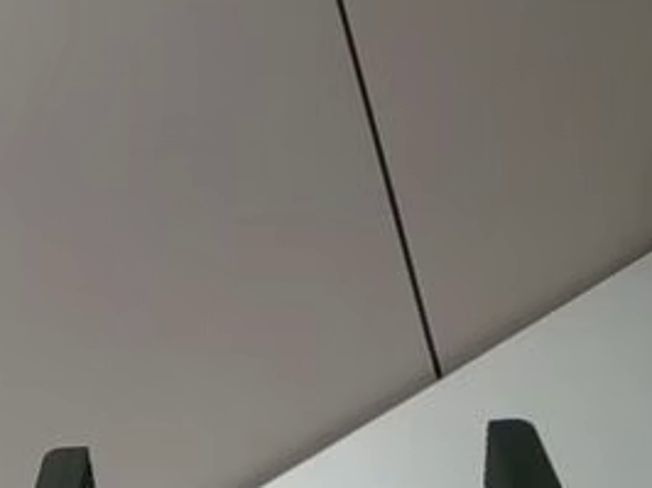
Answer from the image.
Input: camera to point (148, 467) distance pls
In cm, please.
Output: 54.3 cm
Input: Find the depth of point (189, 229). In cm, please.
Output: 52.2 cm
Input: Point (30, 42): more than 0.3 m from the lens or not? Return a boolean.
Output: true
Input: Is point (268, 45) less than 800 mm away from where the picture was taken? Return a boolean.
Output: true
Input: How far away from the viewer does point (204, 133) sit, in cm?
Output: 51.2 cm
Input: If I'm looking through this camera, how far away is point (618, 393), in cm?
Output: 57.3 cm
